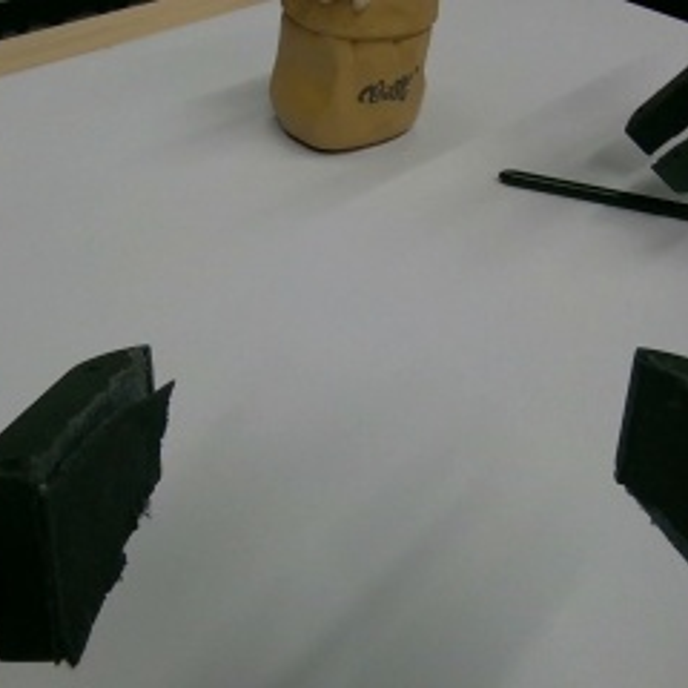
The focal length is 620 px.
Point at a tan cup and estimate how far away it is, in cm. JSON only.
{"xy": [354, 50], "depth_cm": 29.3}
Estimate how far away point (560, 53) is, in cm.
44.5
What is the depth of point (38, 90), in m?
0.355
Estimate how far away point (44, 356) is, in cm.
22.9
